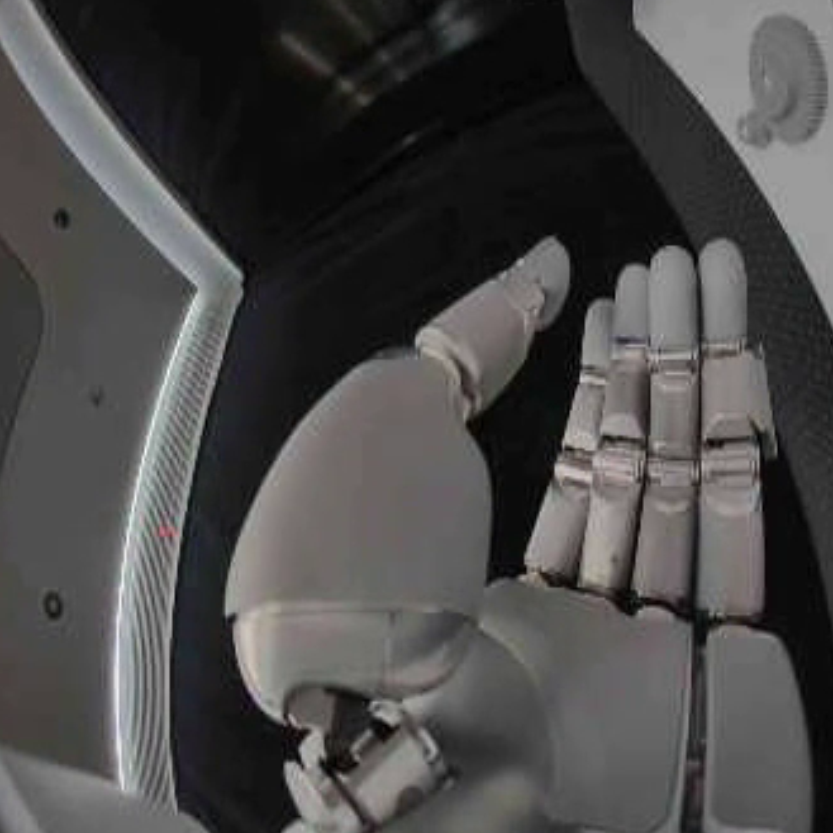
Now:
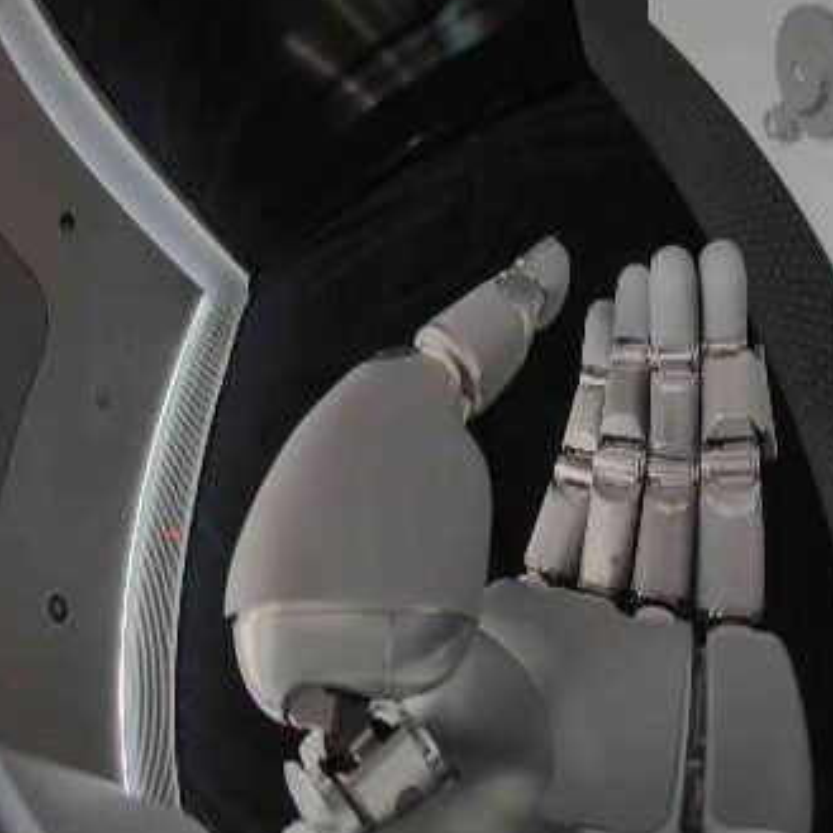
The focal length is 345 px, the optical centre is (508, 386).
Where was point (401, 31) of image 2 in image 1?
[396, 31]
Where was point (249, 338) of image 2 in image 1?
[244, 335]
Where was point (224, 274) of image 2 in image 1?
[218, 272]
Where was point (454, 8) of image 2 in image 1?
[448, 9]
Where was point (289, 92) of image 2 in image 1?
[285, 91]
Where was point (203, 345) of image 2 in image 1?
[197, 343]
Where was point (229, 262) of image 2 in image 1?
[223, 260]
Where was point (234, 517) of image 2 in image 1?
[229, 514]
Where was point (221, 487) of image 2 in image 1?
[216, 484]
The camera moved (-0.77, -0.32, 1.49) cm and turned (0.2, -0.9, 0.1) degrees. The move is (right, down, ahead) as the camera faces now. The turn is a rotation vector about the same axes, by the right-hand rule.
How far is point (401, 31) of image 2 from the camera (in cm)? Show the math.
In image 1: (396, 31)
Lens distortion: too large to triangulate
Estimated depth ~ 88.2 cm
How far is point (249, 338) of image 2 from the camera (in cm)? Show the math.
In image 1: (244, 335)
Lens distortion: too large to triangulate
Estimated depth ~ 140.8 cm
